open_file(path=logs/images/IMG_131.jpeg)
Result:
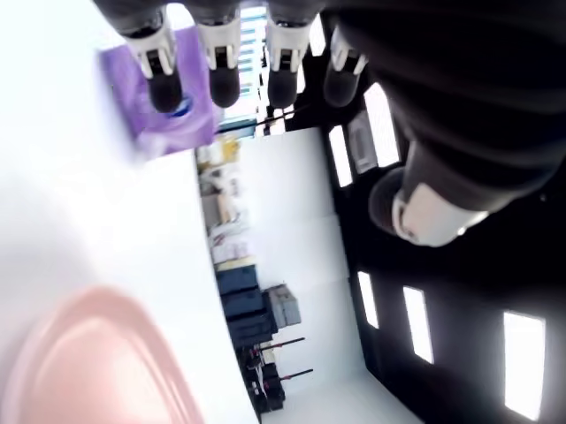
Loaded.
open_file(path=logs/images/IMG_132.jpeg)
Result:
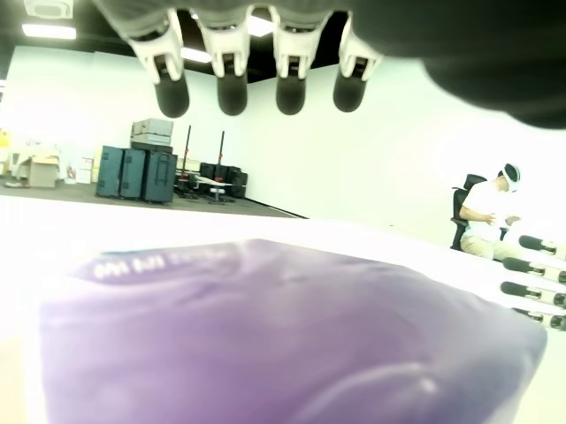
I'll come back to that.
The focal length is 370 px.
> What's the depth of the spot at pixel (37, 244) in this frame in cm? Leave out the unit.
31.2
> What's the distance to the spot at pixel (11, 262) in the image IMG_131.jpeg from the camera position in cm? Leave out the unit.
8.5
